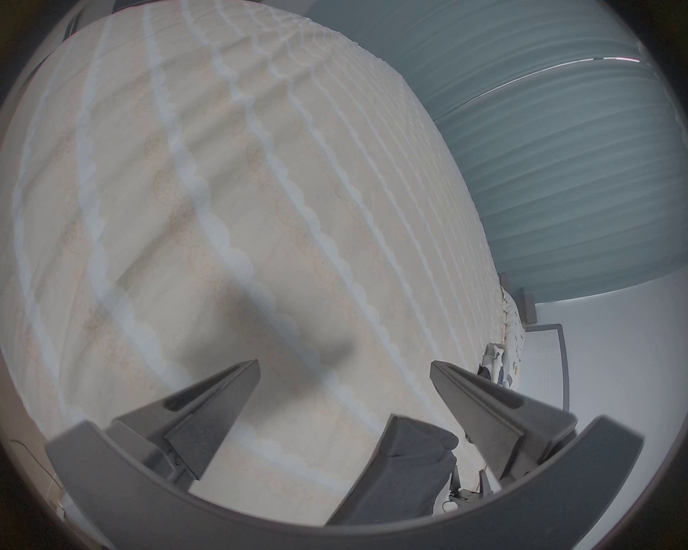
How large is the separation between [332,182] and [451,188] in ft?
1.906

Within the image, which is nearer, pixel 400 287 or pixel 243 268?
pixel 243 268

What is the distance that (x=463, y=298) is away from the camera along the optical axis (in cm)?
41.4

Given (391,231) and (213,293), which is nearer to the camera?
(213,293)

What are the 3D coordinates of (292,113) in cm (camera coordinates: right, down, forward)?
(-5.7, -18.3, 16.5)

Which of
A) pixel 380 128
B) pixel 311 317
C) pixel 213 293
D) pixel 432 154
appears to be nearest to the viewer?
pixel 213 293

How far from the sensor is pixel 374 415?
17.3 cm

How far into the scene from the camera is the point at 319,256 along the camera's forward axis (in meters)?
0.163

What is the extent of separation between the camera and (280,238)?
5.59 inches

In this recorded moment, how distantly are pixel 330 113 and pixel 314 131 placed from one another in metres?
0.062

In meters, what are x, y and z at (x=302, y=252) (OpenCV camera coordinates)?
(-0.034, -0.019, 0.153)

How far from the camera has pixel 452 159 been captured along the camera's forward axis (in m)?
0.802

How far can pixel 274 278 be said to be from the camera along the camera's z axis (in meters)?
0.134

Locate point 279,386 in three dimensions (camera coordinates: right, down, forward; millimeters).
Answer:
(-47, 82, 121)

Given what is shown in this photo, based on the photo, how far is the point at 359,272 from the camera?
0.627 ft

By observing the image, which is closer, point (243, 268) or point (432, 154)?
point (243, 268)

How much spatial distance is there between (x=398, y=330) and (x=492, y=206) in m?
1.447

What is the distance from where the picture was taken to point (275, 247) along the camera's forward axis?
138 millimetres

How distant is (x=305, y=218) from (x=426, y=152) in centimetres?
52.5

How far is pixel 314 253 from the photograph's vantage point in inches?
6.31

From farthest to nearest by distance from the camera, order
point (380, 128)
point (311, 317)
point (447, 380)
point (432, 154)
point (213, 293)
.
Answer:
1. point (432, 154)
2. point (380, 128)
3. point (311, 317)
4. point (213, 293)
5. point (447, 380)

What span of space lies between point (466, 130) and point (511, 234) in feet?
2.694

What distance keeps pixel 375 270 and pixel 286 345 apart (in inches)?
4.86
